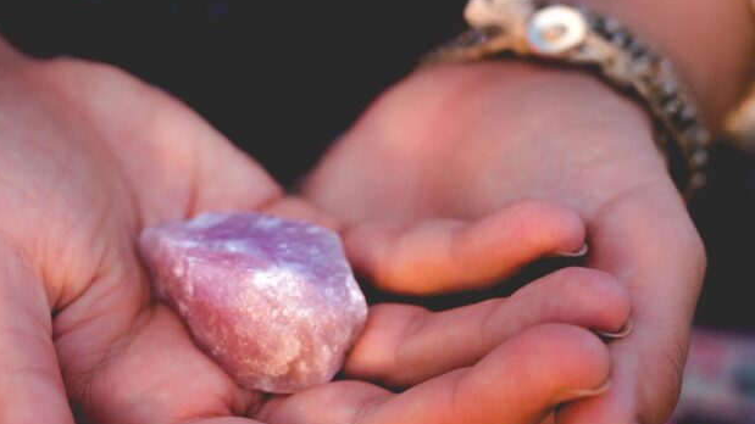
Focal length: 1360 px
[INFO] the spot at pixel [739, 236] or the pink crystal farther away: The spot at pixel [739, 236]
[INFO] the spot at pixel [261, 314]-to-spot at pixel [117, 94] depth gap: 2.1 inches
[INFO] viewer distance to the spot at pixel [212, 289]: 10.7 inches
